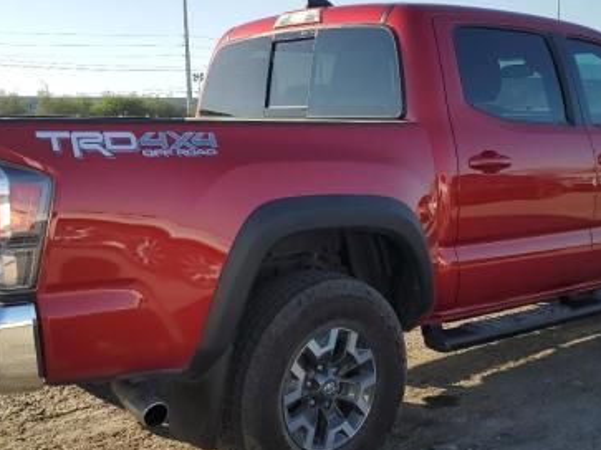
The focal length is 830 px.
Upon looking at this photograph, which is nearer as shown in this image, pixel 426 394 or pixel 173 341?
pixel 173 341

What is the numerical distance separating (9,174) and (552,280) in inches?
117

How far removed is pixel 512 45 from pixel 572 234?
105 cm

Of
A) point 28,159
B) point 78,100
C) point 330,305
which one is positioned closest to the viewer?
point 28,159

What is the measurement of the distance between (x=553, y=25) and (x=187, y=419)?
3020 millimetres

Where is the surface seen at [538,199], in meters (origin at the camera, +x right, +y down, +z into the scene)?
(1.20, -0.13, 4.20)

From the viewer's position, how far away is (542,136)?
4.23 m

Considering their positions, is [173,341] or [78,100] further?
[78,100]

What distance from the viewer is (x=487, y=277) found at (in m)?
4.02

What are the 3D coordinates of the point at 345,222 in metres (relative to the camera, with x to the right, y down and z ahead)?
(0.18, -0.01, 3.33)

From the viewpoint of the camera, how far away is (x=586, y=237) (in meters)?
4.53

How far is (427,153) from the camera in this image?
3696mm

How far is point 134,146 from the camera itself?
271 centimetres

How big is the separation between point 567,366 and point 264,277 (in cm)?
253

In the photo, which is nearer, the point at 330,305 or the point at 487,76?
the point at 330,305

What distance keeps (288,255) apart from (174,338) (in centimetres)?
80

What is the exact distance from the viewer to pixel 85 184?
8.54 feet

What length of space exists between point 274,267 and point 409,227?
0.60 meters

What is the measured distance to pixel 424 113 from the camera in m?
3.76

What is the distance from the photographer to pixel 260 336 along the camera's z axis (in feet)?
10.3

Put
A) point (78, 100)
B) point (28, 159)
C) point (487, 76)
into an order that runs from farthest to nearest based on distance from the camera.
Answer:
point (78, 100) → point (487, 76) → point (28, 159)

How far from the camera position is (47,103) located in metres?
50.8

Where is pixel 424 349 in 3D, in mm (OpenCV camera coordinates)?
(814, 820, 5420)
